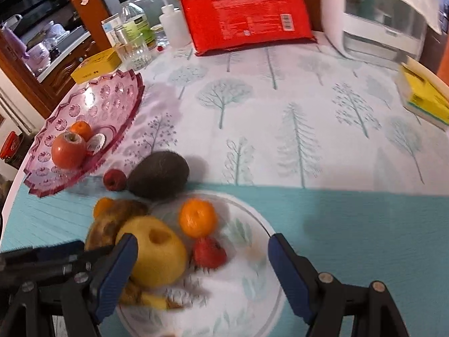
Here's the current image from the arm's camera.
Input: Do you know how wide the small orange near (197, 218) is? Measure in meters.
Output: 0.04 meters
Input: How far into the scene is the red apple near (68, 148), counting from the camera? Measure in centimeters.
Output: 28 centimeters
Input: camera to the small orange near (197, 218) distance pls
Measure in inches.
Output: 8 inches
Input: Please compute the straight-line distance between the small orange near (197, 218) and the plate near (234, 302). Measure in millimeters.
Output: 96 millimeters
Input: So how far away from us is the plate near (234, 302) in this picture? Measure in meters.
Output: 0.18 meters
